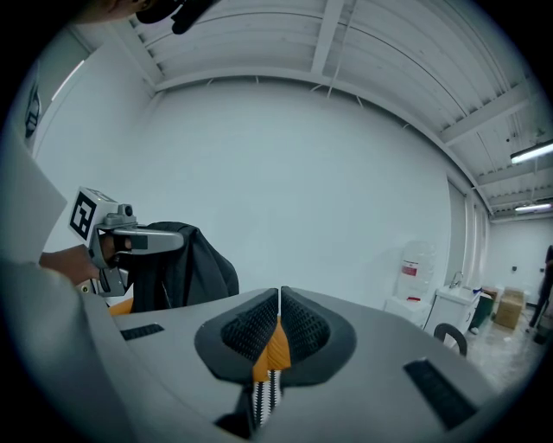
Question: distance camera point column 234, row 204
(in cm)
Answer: 96.6 centimeters

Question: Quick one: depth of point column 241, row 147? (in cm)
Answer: 101.2 centimeters

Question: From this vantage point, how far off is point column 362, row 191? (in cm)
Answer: 99.9 centimeters

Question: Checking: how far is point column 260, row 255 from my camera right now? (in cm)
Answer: 93.1 centimeters

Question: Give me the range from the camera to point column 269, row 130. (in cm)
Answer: 103.3 centimeters

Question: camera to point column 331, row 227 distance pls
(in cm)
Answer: 96.1 centimeters

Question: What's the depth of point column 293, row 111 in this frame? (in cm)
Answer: 106.2 centimeters

